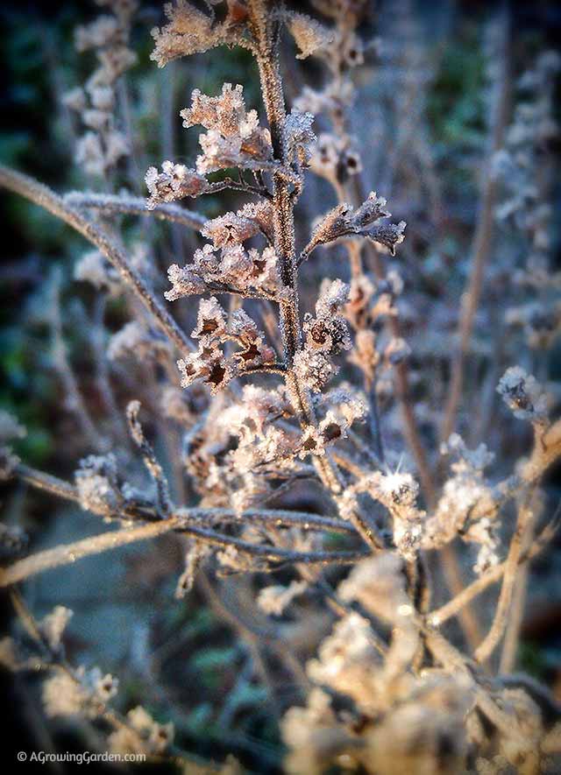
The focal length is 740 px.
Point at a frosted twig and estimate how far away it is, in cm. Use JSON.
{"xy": [134, 207], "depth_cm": 16.2}
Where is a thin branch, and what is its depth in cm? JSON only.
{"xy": [479, 238], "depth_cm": 27.7}
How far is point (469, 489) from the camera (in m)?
0.152
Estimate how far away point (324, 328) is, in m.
0.123
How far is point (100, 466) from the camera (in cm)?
15.2
